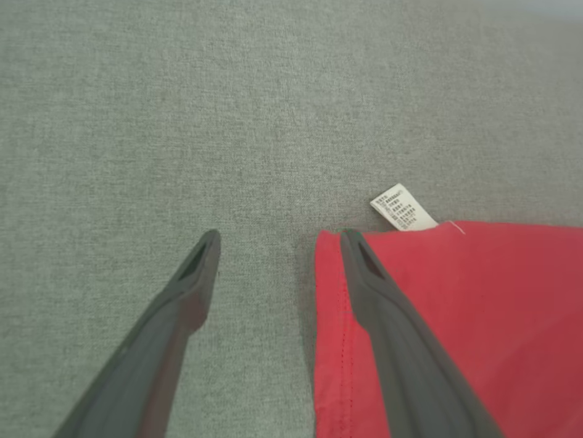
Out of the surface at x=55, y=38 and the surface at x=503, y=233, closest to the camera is the surface at x=55, y=38.
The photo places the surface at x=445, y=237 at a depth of 15.3cm.
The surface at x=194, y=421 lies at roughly 12.3cm from the camera.
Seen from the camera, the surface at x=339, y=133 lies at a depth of 16.7cm.
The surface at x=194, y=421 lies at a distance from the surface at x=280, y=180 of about 11.7cm.
